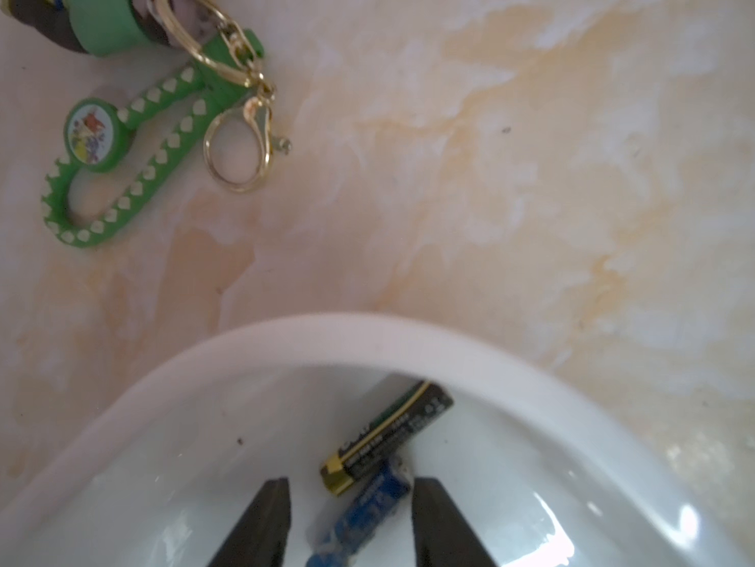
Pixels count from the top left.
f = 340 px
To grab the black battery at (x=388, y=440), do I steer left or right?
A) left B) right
B)
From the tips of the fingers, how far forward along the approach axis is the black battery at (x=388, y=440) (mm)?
10mm
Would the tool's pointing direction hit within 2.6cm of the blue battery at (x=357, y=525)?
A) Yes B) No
A)
